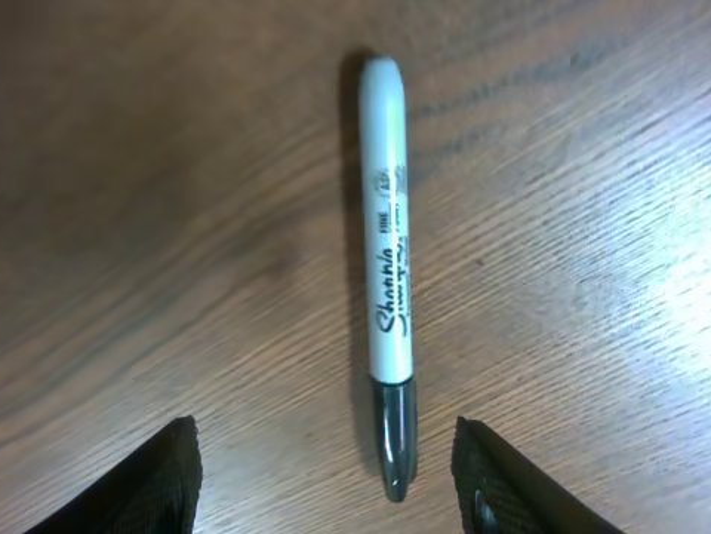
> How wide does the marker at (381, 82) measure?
1.2 centimetres.
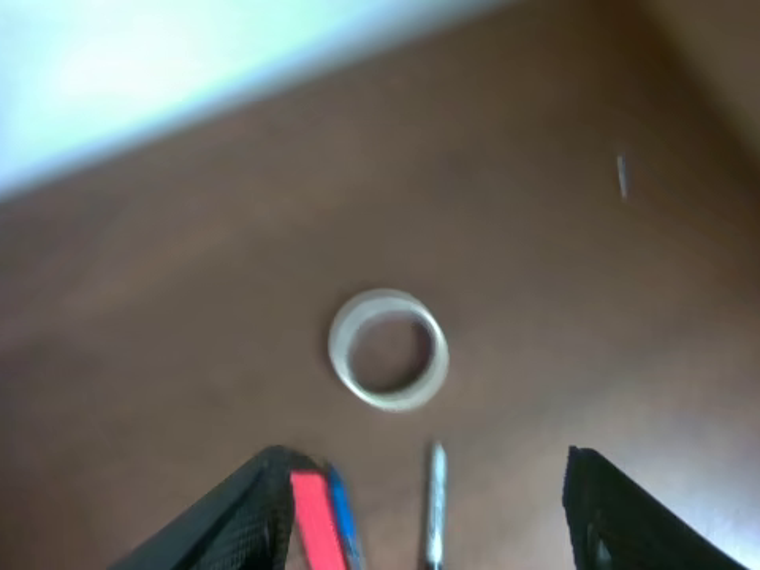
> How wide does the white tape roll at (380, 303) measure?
11.1 centimetres.
